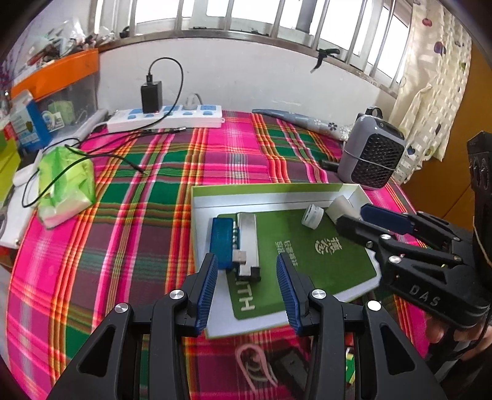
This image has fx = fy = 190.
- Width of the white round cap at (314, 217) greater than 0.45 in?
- Yep
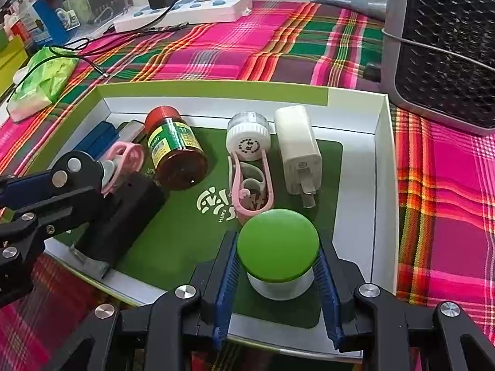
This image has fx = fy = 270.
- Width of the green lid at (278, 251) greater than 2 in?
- Nope
